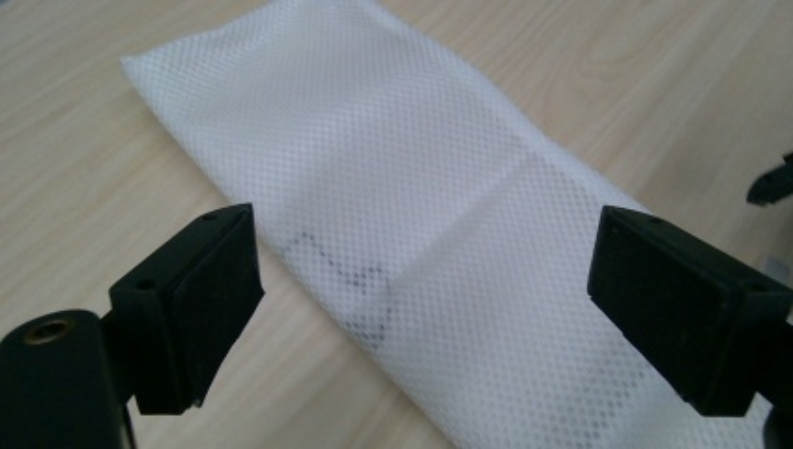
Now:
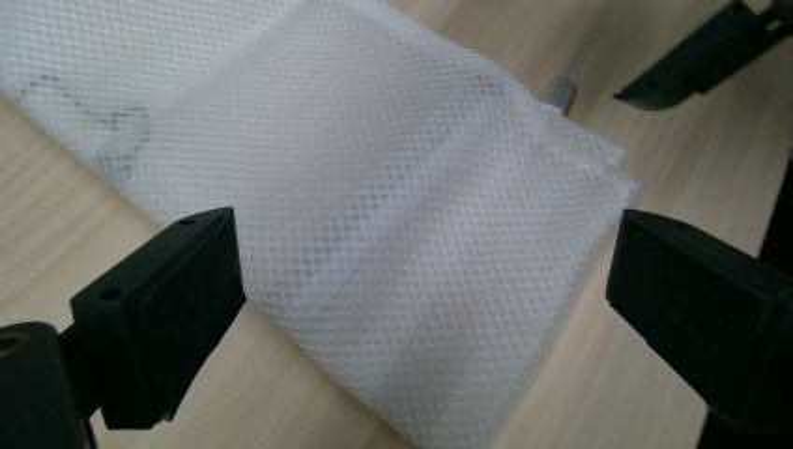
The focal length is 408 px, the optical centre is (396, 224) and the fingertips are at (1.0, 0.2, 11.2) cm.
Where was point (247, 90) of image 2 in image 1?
[465, 256]
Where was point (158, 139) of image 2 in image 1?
[401, 310]
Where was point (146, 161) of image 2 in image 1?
[396, 332]
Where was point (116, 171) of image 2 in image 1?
[370, 338]
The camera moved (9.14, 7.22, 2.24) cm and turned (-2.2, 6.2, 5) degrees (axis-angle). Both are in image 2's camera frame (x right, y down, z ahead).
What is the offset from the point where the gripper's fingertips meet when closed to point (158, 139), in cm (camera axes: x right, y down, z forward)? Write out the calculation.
Match in image 1: (401, 310)
Lens distortion: small
Corrected for the turn = (401, 310) rotated by (2.2, -6.2, -5) degrees = (364, 295)
Parallax in x = 364 − 158 = 206 px
Pixels from centre = 364 − 396 = -32 px
Depth = (focal length × move right − pixels from centre × move ahead) / parallax = (408 × 9.14 − (-32) × 2.24) / 206 = (3729.12 − (-71.68)) / 206 = 3800.8 / 206 = 18.5 cm
Right of the camera ≈ -11.0 cm
Down from the camera ≈ -3.9 cm
Offset = (right, down, depth) − fingertips = (-11.0, -3.9, 18.5) − (1.0, 0.2, 11.2) = (-12.0, -4.1, 7.3) cm
If I closed now, would that point be between the fingertips? no
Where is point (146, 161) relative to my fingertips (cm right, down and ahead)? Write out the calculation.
Match in image 1: (396, 332)
Lens distortion: small
Corrected for the turn = (396, 332) rotated by (2.2, -6.2, -5) degrees = (361, 317)
Parallax in x = 361 − 146 = 215 px
Pixels from centre = 361 − 396 = -35 px
Depth = (focal length × move right − pixels from centre × move ahead) / parallax = (408 × 9.14 − (-35) × 2.24) / 215 = (3729.12 − (-78.4)) / 215 = 3807.52 / 215 = 17.7 cm
Right of the camera ≈ -11.0 cm
Down from the camera ≈ -2.8 cm
Offset = (right, down, depth) − fingertips = (-11.0, -2.8, 17.7) − (1.0, 0.2, 11.2) = (-12.0, -3.0, 6.5) cm
If I closed now, would that point be between the fingertips? no
